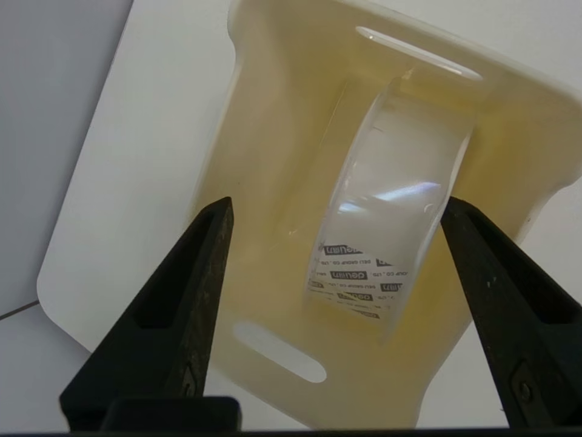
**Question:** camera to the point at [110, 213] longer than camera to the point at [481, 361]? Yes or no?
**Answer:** yes

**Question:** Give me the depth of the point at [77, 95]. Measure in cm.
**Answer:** 27.4 centimeters

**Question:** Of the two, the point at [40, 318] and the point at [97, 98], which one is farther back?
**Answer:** the point at [40, 318]

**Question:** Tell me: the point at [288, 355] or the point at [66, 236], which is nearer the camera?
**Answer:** the point at [288, 355]

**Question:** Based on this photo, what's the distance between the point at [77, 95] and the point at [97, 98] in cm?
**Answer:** 1.6 centimeters

